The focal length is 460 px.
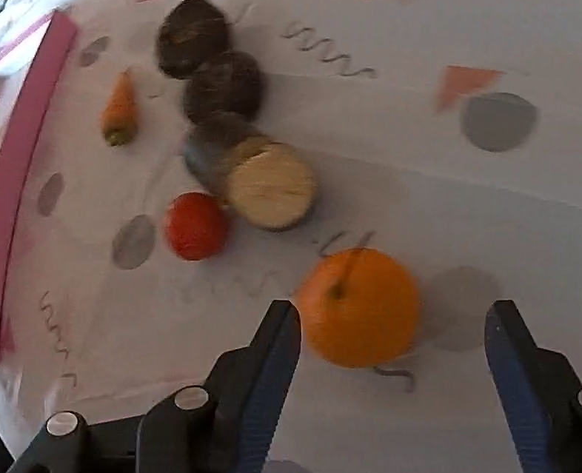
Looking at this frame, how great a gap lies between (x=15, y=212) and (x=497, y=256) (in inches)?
12.68

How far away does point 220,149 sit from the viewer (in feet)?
0.60

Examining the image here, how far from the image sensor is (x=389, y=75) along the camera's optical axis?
194mm

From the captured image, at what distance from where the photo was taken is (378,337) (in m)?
0.14

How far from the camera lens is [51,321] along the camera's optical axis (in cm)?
25.1

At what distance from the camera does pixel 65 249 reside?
0.26m

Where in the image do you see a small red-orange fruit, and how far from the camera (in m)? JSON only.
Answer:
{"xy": [195, 226], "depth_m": 0.193}

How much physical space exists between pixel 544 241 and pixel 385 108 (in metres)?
0.09

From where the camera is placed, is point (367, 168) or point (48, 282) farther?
point (48, 282)

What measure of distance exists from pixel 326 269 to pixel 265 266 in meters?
0.05

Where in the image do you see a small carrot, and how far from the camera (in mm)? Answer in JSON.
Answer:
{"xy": [121, 109], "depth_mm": 255}

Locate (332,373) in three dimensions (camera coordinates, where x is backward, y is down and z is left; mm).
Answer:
(-166, 52, -14)

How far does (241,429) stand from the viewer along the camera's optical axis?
3.09 inches

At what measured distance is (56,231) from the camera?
0.894 ft

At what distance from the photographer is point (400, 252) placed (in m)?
0.17

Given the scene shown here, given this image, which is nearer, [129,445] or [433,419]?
[129,445]

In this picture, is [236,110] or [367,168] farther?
[236,110]

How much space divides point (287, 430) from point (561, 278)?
0.12m

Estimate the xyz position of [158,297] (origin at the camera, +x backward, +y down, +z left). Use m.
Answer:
(-0.216, 0.030, 0.065)
